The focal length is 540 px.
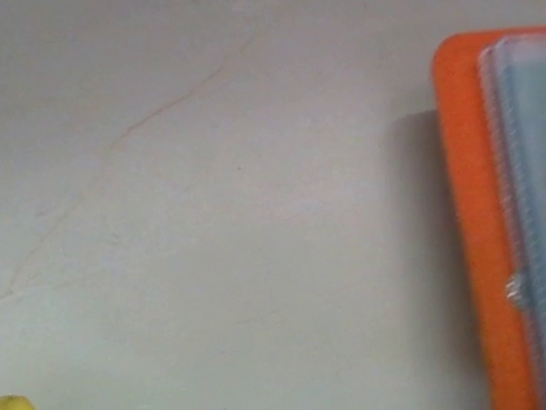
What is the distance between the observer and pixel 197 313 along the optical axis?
11.2cm

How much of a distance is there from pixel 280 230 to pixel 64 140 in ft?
0.16

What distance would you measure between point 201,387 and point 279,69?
0.229 feet

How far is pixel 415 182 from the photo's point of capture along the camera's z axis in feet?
0.39

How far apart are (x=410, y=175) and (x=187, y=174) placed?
4.9cm

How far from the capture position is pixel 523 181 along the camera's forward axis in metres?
0.10

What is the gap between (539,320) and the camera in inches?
3.83

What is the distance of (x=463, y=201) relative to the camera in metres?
0.10

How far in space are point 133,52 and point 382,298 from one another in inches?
2.97

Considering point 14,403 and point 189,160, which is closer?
point 14,403

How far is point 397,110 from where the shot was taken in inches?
4.73

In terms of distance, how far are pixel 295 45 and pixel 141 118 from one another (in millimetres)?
37

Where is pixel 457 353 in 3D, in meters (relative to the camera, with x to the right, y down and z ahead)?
(0.040, 0.032, 0.113)

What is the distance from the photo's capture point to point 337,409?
4.36 inches

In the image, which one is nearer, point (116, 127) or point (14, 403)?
point (14, 403)

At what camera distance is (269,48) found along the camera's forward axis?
0.394ft

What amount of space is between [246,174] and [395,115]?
0.118ft

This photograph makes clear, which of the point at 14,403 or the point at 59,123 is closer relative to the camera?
the point at 14,403

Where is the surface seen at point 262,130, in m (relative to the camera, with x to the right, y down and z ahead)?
(-0.002, -0.016, 0.117)

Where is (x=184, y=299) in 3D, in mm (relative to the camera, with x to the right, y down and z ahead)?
(-18, 20, 112)

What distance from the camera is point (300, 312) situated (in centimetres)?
11.3
